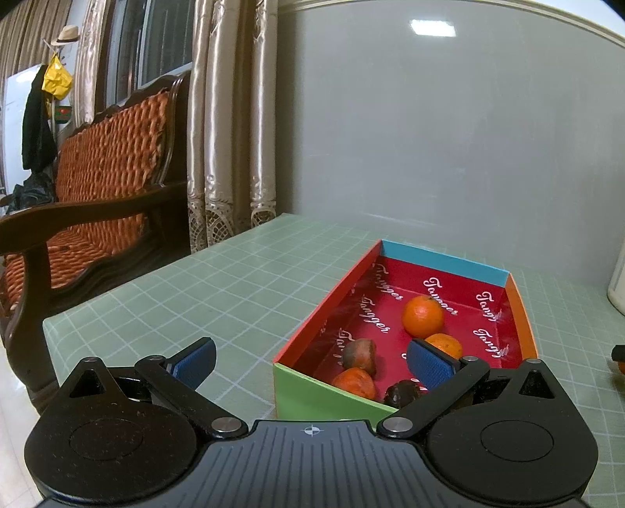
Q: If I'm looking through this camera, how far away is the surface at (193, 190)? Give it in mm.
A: 605 mm
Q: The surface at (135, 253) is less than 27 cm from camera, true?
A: no
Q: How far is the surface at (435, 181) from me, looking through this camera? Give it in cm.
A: 51.0 cm
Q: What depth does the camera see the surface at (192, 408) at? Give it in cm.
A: 6.5 cm
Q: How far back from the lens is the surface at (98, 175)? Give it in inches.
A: 34.6 in
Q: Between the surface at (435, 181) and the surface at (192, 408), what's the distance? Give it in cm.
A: 55.9 cm
